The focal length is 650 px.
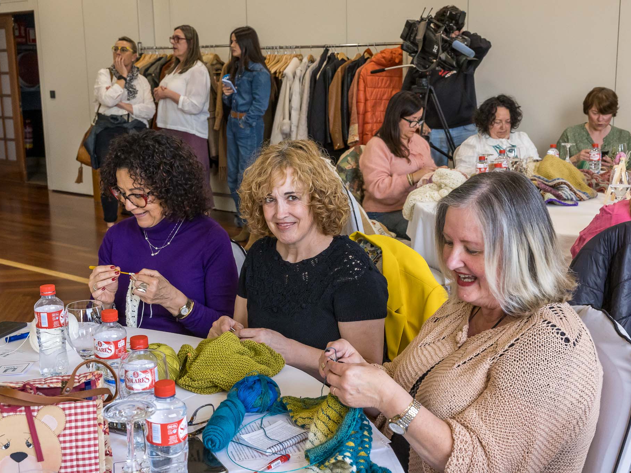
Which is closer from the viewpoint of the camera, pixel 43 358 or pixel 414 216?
pixel 43 358

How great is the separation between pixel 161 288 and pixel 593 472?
4.31 ft

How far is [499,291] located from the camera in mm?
1350

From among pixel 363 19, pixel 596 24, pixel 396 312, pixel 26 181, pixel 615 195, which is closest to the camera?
pixel 396 312

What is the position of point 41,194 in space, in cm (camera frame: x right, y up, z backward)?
(-359, 55, -852)

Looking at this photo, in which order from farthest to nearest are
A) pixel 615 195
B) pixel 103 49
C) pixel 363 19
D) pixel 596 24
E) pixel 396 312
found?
pixel 103 49 → pixel 363 19 → pixel 596 24 → pixel 615 195 → pixel 396 312

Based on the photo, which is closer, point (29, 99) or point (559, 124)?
point (559, 124)

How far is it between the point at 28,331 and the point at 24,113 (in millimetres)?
9397

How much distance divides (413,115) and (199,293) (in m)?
2.30

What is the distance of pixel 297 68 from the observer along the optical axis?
20.1 ft

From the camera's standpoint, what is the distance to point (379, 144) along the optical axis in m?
4.18

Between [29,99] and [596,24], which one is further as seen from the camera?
[29,99]

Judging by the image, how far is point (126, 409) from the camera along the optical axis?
114 centimetres

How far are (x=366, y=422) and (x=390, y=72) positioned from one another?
190 inches

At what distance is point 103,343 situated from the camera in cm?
150

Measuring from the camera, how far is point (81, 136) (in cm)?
836

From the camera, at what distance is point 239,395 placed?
1.39 metres

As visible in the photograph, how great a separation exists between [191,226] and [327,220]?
24.3 inches

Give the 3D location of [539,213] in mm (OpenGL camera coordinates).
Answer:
(465, 48, -1361)

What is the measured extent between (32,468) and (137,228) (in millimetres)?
1384

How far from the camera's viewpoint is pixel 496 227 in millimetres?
1346

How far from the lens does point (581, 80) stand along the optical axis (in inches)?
214

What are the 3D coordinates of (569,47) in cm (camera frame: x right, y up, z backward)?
(210, 156, -542)
